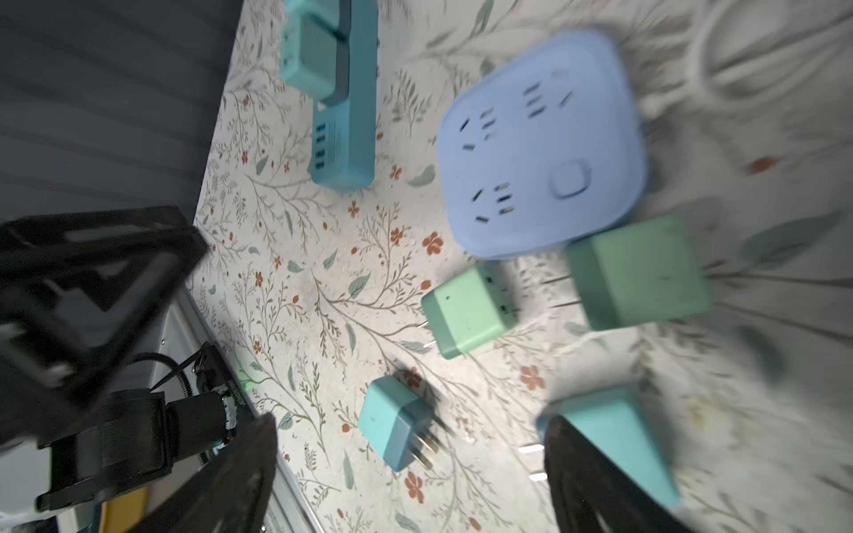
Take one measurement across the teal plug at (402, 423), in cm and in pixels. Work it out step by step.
True size ~ 4.7 cm
Edge pixels: (375, 451), (424, 402)
Size in pixels = sqrt((424 - 375)**2 + (451 - 402)**2) = 69 px
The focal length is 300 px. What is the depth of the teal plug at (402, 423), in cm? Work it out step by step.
Depth = focal length * true size / size in pixels = 300 * 4.7 / 69 = 20.4 cm
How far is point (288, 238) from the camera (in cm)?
33.9
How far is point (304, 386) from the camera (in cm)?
30.8
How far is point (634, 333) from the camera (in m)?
0.151
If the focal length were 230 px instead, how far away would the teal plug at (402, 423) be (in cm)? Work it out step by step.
Depth = focal length * true size / size in pixels = 230 * 4.7 / 69 = 15.7 cm
